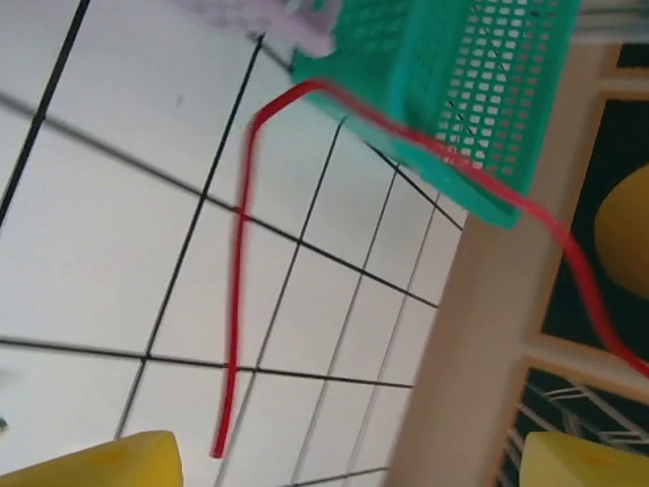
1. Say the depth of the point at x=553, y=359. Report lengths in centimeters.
Around 60.0 centimeters.
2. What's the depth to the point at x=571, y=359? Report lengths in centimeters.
Around 58.9 centimeters.
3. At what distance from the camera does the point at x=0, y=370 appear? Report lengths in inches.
Around 9.5 inches.
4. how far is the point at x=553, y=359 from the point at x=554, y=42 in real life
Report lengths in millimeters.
Around 350 millimeters.
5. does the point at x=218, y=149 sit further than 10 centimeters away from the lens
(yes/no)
Yes.
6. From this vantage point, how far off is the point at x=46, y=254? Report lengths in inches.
Around 9.7 inches.
